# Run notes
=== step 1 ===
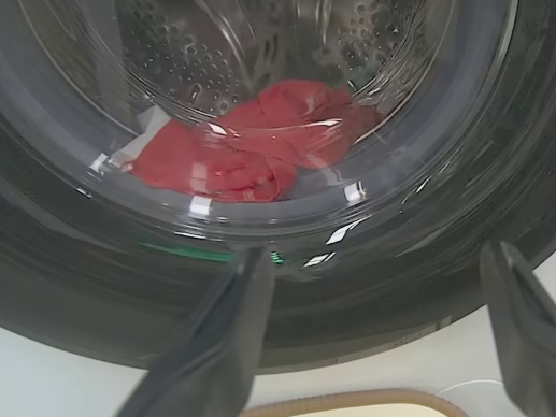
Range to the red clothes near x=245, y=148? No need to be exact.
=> 390 millimeters
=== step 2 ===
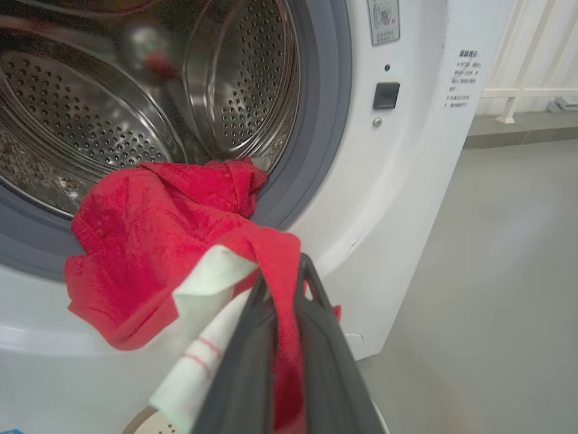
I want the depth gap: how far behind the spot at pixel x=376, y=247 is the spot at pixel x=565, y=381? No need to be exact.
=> 148 millimeters
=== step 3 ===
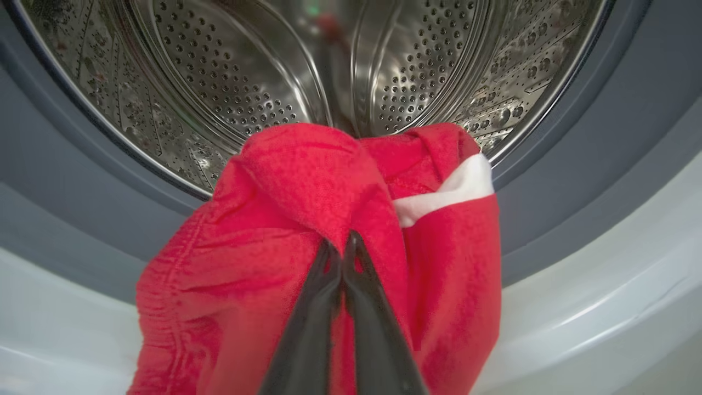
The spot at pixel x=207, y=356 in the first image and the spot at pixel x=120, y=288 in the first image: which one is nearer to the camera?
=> The spot at pixel x=207, y=356 in the first image
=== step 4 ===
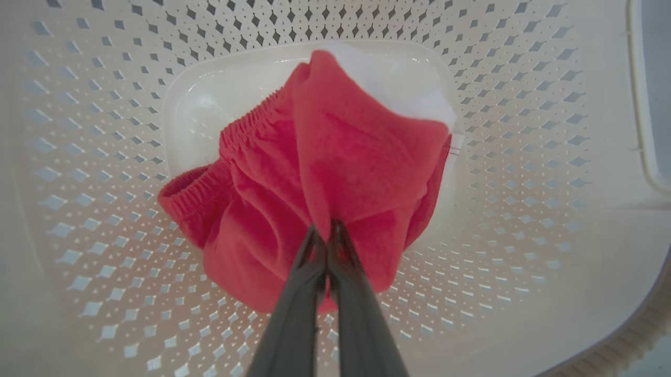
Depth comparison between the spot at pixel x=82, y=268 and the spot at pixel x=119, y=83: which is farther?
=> The spot at pixel x=119, y=83
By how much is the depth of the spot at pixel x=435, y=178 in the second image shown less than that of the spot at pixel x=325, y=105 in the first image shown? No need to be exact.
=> 97 millimeters
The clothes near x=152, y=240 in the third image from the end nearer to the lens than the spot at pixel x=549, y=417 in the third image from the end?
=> Yes
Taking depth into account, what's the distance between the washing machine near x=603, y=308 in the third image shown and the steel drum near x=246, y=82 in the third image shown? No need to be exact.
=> 443 millimeters
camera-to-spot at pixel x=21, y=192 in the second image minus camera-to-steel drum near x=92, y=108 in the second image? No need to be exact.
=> -213 millimeters
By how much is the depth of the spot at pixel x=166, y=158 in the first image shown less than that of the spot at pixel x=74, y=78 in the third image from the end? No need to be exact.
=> 75 millimeters
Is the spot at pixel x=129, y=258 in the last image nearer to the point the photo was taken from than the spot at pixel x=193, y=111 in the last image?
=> Yes
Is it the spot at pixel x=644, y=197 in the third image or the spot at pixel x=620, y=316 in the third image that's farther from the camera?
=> The spot at pixel x=620, y=316 in the third image
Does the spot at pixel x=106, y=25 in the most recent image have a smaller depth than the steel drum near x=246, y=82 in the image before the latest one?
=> Yes
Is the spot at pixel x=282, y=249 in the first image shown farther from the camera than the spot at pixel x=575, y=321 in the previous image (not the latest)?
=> Yes
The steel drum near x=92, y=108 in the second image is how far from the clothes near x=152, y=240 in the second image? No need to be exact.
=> 395 millimeters
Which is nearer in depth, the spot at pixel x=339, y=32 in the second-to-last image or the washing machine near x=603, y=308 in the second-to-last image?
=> The washing machine near x=603, y=308 in the second-to-last image
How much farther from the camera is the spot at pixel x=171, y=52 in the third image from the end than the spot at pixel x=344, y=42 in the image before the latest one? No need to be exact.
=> 111 millimeters
